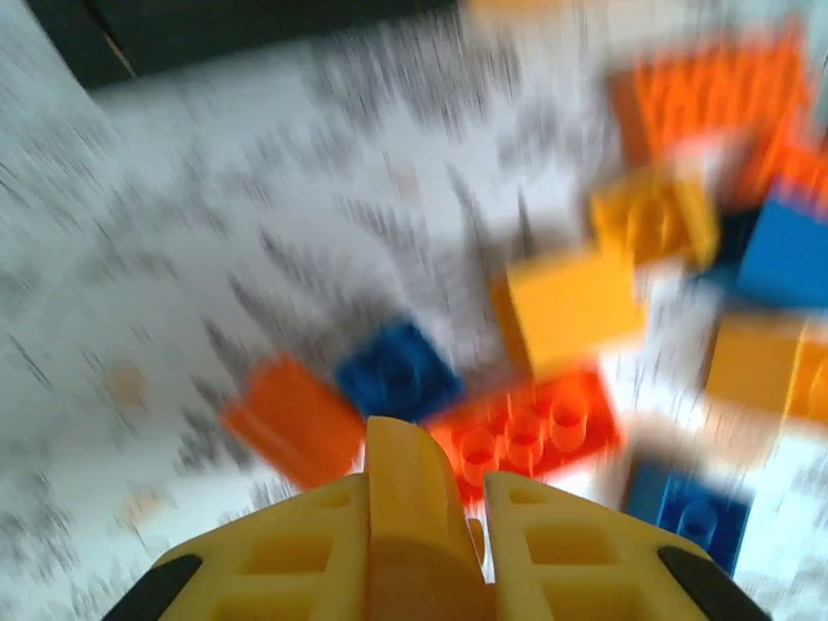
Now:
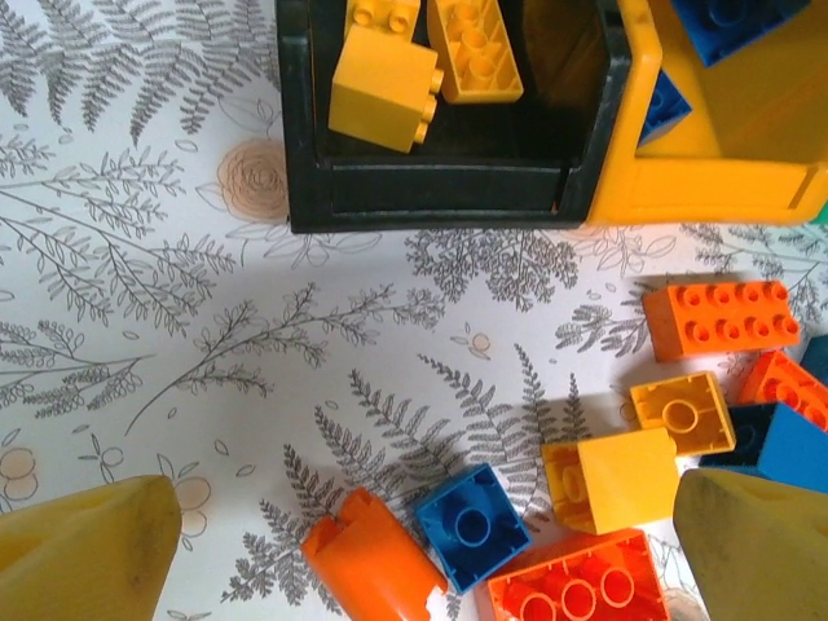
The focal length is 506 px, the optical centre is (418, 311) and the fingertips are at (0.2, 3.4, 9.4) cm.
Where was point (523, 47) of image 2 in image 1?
out of view
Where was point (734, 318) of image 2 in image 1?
[713, 99]
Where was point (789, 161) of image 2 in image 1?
out of view
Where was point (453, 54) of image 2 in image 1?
out of view
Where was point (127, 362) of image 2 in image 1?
[28, 265]
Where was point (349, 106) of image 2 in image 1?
out of view
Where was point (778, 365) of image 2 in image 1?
[784, 139]
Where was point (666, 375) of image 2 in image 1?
[632, 177]
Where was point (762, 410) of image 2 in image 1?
[753, 201]
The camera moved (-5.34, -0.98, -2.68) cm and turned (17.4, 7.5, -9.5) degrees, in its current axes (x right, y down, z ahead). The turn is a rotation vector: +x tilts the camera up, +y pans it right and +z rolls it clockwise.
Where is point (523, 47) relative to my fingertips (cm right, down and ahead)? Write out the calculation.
Same point in image 1: out of view, so can't triangulate
Estimated depth ≈ 23.3 cm
Right of the camera ≈ 4.9 cm
Down from the camera ≈ -12.3 cm
Offset = (right, down, depth) - fingertips = (4.9, -12.3, 23.3) - (0.2, 3.4, 9.4) = (4.7, -15.7, 13.9) cm
Between the fingers? no
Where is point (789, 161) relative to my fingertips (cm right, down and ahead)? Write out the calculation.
Same point in image 1: out of view, so can't triangulate
Estimated depth ≈ 23.6 cm
Right of the camera ≈ 17.6 cm
Down from the camera ≈ -7.1 cm
Offset = (right, down, depth) - fingertips = (17.6, -7.1, 23.6) - (0.2, 3.4, 9.4) = (17.4, -10.5, 14.2) cm
Between the fingers? no
